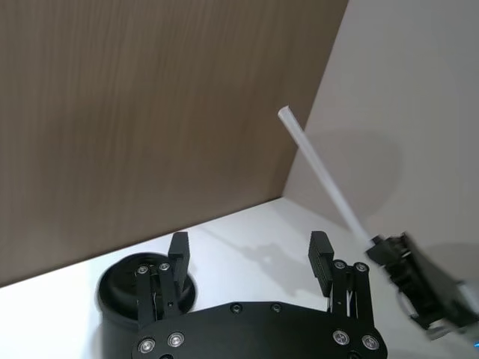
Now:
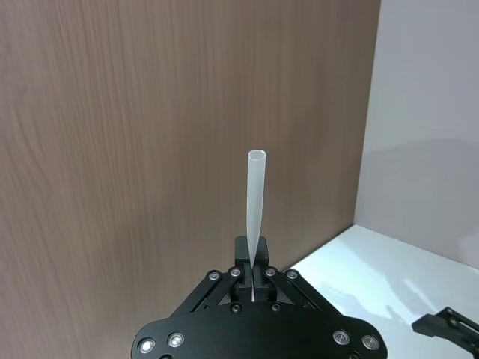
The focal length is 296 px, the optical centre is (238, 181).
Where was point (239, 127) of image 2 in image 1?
[217, 53]
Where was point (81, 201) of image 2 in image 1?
[51, 51]
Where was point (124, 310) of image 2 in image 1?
[63, 197]
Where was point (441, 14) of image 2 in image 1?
[393, 23]
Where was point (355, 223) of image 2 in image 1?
[283, 196]
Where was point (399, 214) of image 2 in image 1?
[323, 191]
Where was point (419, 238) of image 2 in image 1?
[335, 215]
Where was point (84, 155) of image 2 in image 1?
[67, 0]
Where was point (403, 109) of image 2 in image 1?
[347, 98]
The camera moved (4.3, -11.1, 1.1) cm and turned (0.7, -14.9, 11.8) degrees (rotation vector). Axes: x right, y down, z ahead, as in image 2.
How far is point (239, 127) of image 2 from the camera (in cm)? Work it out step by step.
Match in image 1: (217, 53)
Lens distortion: small
Corrected for the turn = (217, 53) rotated by (-0.7, 14.9, -11.8) degrees = (268, 56)
Shift in y = 56 - 127 = -71 px
Pixels from centre = 56 - 181 = -125 px
Depth = (focal length × move down - pixels from centre × move ahead) / shift = (296 × (-11.1) - (-125) × 1.1) / (-71) = (-3285.6 - (-137.5)) / (-71) = -3148.1 / (-71) = 44.3 cm
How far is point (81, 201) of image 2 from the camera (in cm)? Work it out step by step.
Match in image 1: (51, 51)
Lens distortion: small
Corrected for the turn = (51, 51) rotated by (-0.7, 14.9, -11.8) degrees = (127, 99)
Shift in y = 99 - 201 = -102 px
Pixels from centre = 99 - 181 = -82 px
Depth = (focal length × move down - pixels from centre × move ahead) / shift = (296 × (-11.1) - (-82) × 1.1) / (-102) = (-3285.6 - (-90.2)) / (-102) = -3195.4 / (-102) = 31.3 cm
